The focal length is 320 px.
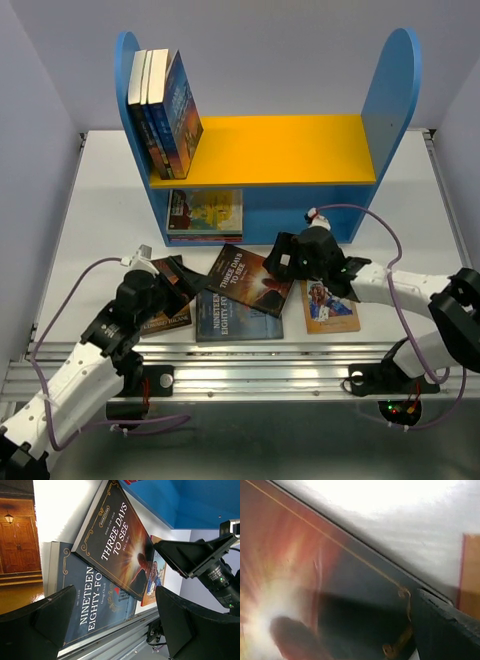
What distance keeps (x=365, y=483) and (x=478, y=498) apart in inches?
2.30

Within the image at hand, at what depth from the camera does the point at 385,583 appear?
0.516ft

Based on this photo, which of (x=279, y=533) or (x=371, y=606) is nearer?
(x=371, y=606)

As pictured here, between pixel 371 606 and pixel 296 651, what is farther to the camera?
pixel 296 651

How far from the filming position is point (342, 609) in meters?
0.17

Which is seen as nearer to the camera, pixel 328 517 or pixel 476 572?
pixel 476 572

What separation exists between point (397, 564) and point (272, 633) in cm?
8.5

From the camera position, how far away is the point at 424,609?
0.428 feet

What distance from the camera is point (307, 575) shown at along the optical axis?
17.5 cm

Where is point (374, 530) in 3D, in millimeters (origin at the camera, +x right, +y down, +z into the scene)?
(8, -22, 177)

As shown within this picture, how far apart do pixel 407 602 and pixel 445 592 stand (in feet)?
0.08

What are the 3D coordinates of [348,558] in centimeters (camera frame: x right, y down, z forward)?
(-0.6, -0.6, 16.5)

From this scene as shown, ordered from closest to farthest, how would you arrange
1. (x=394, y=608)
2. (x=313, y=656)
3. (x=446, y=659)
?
1. (x=446, y=659)
2. (x=394, y=608)
3. (x=313, y=656)

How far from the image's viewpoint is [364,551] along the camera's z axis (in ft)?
0.53

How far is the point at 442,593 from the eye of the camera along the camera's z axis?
166mm

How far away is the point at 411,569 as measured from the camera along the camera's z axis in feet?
0.56

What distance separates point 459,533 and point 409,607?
44mm

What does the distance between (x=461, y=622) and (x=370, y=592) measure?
0.206 feet

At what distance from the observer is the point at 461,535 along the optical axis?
6.24 inches

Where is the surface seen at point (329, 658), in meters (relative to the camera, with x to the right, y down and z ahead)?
(-0.017, 0.048, 0.172)

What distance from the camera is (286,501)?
0.589 ft

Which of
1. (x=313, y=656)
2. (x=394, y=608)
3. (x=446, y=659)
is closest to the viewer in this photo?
(x=446, y=659)
